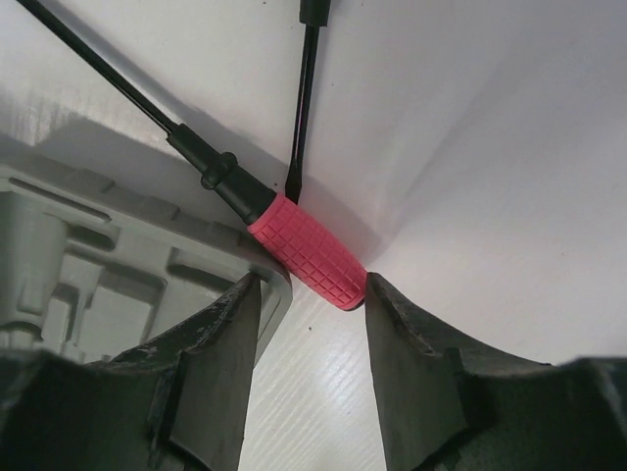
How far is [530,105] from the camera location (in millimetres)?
139

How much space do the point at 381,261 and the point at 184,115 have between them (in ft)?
0.336

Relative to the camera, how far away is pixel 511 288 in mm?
182

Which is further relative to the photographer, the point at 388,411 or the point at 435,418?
the point at 388,411

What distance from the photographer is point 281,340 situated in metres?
0.201

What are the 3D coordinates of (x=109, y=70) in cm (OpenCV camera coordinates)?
(-7.3, -5.8, 13.3)

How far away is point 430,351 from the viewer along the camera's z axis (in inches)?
2.96

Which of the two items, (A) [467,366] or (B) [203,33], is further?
(B) [203,33]

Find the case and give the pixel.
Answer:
(108, 245)

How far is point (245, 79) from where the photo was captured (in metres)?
0.135

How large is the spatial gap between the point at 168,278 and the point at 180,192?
1.54 inches

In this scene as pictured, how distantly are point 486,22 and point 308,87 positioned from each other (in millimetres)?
63

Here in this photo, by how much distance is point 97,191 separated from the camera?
14.4cm

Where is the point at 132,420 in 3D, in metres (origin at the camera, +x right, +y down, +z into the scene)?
(-0.025, 0.025, 0.051)

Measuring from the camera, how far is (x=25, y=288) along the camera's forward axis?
17.3 centimetres

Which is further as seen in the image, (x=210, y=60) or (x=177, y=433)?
(x=210, y=60)

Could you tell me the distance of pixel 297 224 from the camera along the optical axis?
0.147m

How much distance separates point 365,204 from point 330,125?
0.036 m
